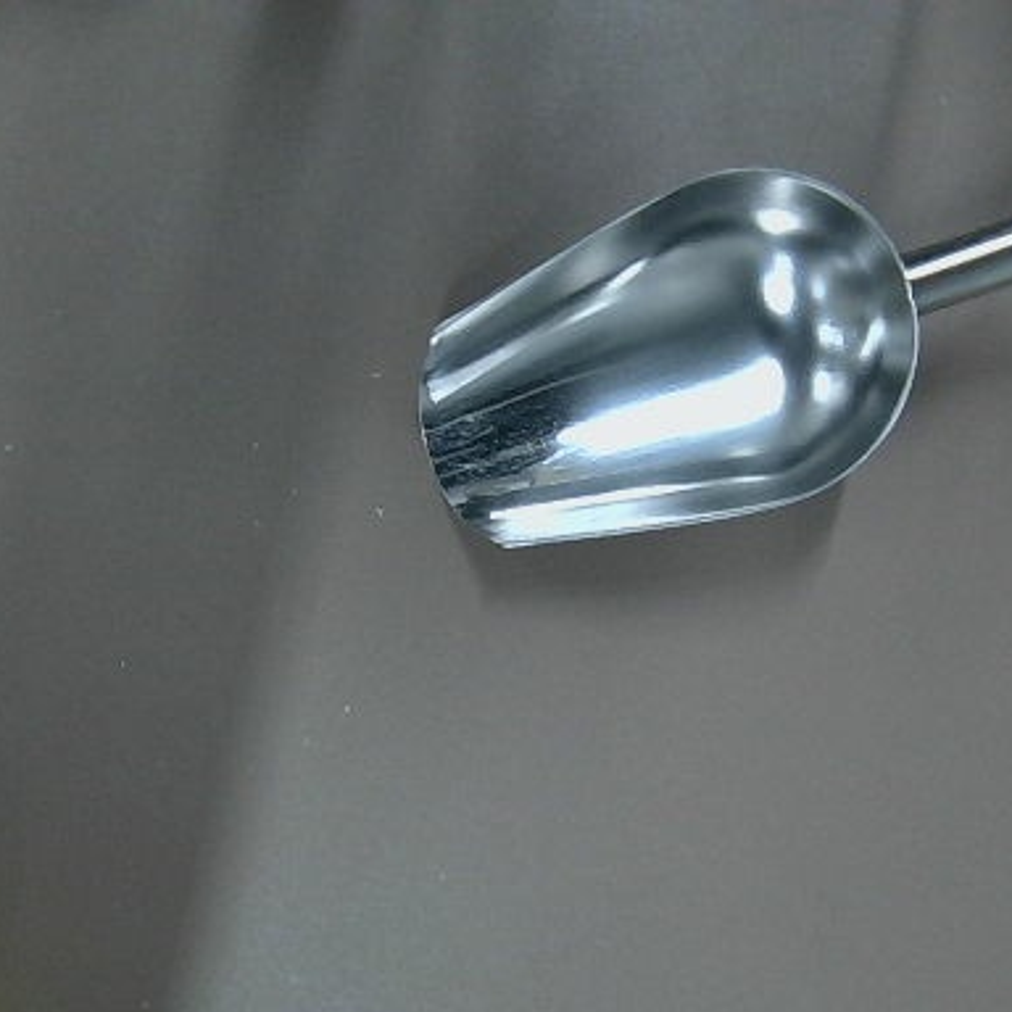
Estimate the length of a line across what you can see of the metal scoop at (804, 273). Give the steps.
Actual size ≈ 8.5 cm
Opposite edges: (753, 170), (885, 434)
Size in the image = √((885 - 753)² + (434 - 170)²) = 295 px
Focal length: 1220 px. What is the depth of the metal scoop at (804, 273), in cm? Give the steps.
Distance from the camera = focal length × actual size / size in the image = 1220 × 8.5 / 295 = 35.2 cm
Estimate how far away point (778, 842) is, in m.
0.40
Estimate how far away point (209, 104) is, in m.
0.38
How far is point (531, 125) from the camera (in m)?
0.39
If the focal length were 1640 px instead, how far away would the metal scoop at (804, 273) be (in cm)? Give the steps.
Distance from the camera = focal length × actual size / size in the image = 1640 × 8.5 / 295 = 47.3 cm
